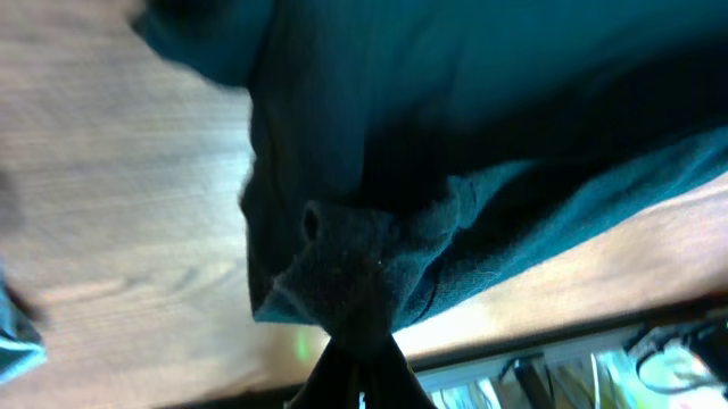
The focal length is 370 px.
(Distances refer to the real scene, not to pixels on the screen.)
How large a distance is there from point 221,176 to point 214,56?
0.067 meters

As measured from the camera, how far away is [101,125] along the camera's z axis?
0.556 feet

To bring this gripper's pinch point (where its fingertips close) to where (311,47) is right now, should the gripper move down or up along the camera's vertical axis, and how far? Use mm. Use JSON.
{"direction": "up", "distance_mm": 101}

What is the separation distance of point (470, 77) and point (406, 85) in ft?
0.117

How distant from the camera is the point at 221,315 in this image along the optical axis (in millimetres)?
283

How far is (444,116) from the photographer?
0.678ft

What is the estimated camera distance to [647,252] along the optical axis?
361 mm

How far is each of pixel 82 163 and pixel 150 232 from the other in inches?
2.10

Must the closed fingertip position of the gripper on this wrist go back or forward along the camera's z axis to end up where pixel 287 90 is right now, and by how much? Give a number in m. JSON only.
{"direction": "forward", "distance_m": 0.066}

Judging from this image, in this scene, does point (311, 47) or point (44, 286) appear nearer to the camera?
point (311, 47)

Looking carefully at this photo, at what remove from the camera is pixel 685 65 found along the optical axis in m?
0.216

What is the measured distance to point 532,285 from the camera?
14.02 inches

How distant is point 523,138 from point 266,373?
0.312 m

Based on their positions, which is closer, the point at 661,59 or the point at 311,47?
the point at 311,47

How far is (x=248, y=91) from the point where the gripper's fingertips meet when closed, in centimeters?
12.9

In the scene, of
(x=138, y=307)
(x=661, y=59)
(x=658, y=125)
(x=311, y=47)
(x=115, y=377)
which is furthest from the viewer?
(x=115, y=377)

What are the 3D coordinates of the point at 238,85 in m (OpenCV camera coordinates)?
(-0.058, -0.055, 0.170)

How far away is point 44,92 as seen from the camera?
0.510 ft

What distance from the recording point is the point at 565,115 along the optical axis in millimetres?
224

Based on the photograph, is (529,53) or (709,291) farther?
(709,291)

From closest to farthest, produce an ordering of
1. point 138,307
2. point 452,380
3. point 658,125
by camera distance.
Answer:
point 658,125 → point 138,307 → point 452,380

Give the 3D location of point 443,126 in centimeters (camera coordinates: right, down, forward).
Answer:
(4.4, -4.5, 21.0)

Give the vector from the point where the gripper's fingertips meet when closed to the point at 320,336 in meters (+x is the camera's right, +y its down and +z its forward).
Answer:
(-0.040, 0.086, 0.240)

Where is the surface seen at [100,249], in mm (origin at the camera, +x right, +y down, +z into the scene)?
(-156, 26, 216)

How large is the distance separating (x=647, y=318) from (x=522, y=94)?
41.8 cm

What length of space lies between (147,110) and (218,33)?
53mm

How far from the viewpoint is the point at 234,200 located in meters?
0.214
